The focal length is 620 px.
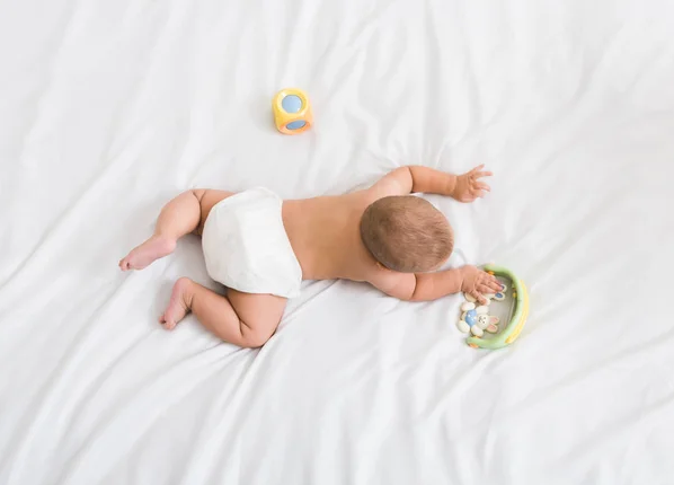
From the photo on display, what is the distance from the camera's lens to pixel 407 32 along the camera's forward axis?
4.74 feet

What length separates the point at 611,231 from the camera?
1.21 metres

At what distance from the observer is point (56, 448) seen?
1075 millimetres

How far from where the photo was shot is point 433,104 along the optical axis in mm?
1390

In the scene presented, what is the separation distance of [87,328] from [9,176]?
0.39 metres

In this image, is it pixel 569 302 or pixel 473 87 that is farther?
pixel 473 87

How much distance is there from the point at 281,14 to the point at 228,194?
0.50 m

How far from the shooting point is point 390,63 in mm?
1426

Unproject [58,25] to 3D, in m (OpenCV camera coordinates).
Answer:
(-0.65, -0.50, 1.43)

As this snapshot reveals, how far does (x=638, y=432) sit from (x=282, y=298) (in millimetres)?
668

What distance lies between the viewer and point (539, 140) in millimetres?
1335

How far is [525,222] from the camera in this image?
1266 millimetres

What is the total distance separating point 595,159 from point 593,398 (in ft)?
1.68

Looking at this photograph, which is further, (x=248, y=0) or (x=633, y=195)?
(x=248, y=0)

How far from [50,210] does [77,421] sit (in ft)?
1.44

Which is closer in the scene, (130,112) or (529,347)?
(529,347)

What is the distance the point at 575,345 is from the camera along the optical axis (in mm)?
1123

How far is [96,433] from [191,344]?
0.22 metres

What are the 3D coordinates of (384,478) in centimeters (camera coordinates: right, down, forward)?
(8, 40, 104)

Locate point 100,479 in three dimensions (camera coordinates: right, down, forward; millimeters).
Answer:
(-404, 406, 1057)

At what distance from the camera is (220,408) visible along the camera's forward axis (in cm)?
110
